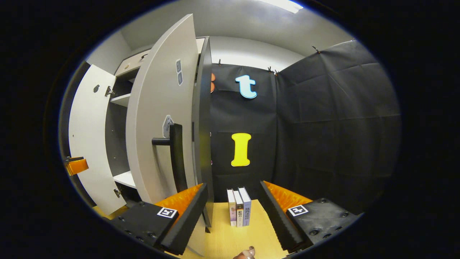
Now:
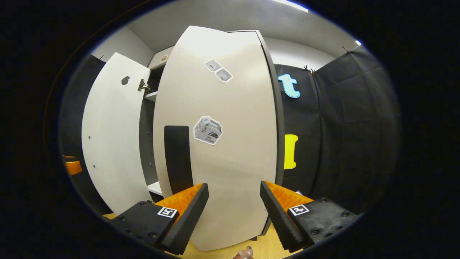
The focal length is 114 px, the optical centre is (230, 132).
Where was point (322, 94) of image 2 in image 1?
[281, 95]
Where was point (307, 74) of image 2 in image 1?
[269, 75]
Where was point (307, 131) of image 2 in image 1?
[261, 130]
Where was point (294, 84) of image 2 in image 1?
[251, 85]
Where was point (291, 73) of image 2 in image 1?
[251, 74]
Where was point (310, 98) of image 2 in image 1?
[268, 99]
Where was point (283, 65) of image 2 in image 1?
[244, 66]
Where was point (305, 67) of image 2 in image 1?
[269, 68]
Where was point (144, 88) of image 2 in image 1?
[110, 94]
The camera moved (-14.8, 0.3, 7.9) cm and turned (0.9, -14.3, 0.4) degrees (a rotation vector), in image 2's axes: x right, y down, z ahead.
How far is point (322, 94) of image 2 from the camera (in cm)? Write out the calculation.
In image 1: (281, 95)
Lens distortion: too large to triangulate
Estimated depth ~ 80.1 cm
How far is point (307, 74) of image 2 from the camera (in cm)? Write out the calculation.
In image 1: (269, 75)
Lens distortion: too large to triangulate
Estimated depth ~ 90.0 cm
